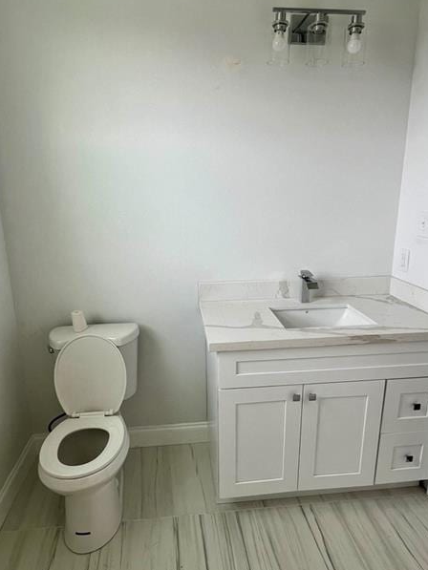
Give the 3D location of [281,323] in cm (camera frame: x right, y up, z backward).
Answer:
(33, -19, -182)

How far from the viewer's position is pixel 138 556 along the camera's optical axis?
1.53 meters

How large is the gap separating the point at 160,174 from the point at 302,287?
933 millimetres

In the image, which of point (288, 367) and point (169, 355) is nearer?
point (288, 367)

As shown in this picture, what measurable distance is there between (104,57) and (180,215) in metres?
0.80

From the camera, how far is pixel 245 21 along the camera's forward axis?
1.70 m

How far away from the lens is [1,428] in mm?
1740

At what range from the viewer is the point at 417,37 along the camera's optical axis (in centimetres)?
178

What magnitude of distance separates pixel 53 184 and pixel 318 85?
4.58 ft

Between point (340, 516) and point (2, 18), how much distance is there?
107 inches

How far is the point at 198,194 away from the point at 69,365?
1053 mm

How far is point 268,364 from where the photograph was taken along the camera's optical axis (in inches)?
60.9

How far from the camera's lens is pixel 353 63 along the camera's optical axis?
172 centimetres

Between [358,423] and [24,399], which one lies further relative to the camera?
[24,399]

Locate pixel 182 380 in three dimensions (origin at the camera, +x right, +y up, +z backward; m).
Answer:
(-0.18, -0.55, -2.12)

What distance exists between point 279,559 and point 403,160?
1.97 metres

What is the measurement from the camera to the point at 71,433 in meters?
1.70

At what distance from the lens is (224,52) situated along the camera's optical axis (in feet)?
5.64

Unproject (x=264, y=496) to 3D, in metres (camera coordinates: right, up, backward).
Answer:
(0.24, -1.01, -1.77)

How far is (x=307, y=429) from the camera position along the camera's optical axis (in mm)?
1634

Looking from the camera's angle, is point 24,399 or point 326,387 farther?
point 24,399
